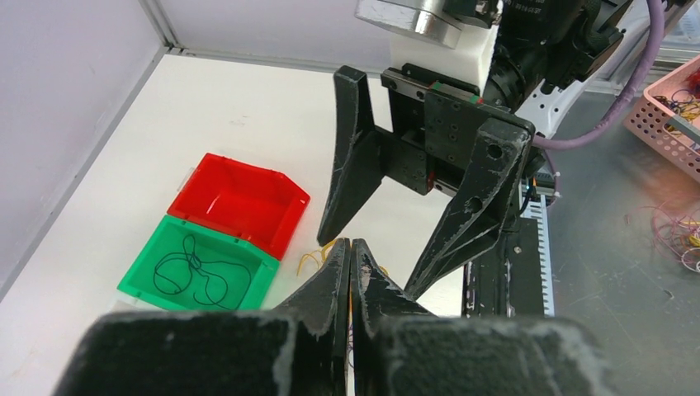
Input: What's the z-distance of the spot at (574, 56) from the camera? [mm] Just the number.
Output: 261
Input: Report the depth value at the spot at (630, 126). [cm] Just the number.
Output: 67.5
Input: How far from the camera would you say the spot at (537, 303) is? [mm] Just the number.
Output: 530
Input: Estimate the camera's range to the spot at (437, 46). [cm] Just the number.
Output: 18.2
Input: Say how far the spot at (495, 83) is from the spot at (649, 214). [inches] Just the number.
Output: 22.3
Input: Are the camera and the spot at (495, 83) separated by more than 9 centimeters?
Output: Yes
